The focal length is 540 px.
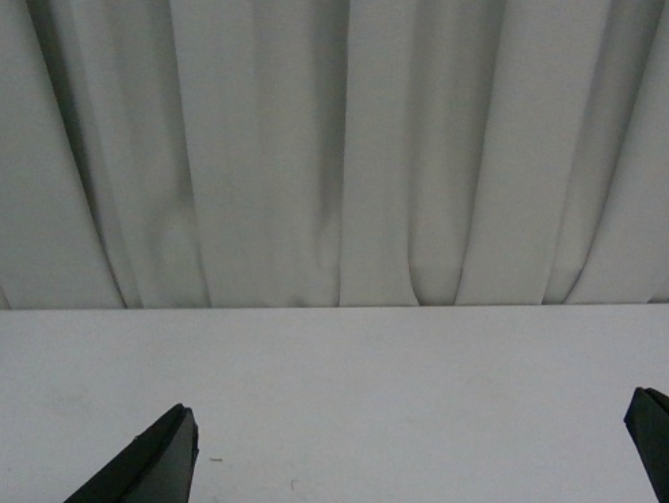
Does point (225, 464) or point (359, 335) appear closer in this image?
point (225, 464)

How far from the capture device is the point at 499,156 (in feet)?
1.572

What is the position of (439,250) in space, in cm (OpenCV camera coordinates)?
(10.8, -0.1, 55.6)

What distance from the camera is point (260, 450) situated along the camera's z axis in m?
0.425

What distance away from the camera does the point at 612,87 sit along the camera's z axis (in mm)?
469

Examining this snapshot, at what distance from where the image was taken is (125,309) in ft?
1.991

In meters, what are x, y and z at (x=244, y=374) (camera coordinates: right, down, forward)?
(-0.085, 0.117, 0.507)

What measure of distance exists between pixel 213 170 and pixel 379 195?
0.503ft

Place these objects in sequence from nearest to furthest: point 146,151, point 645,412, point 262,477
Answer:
point 645,412 → point 262,477 → point 146,151

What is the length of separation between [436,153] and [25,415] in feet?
1.426

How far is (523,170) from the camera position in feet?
1.591

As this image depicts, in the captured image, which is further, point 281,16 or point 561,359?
point 561,359

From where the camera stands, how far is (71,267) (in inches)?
22.55

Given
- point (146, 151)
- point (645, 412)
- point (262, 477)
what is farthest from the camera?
point (146, 151)

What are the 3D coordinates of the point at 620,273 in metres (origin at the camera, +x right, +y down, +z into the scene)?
(0.301, 0.023, 0.558)

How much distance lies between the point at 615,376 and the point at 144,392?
0.441m

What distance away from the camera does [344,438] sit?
0.435 metres

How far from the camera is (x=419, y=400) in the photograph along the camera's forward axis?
18.63 inches

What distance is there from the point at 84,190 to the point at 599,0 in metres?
0.479

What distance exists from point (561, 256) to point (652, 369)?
138mm

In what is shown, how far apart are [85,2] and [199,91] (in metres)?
0.102

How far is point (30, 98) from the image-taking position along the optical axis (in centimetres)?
46.9
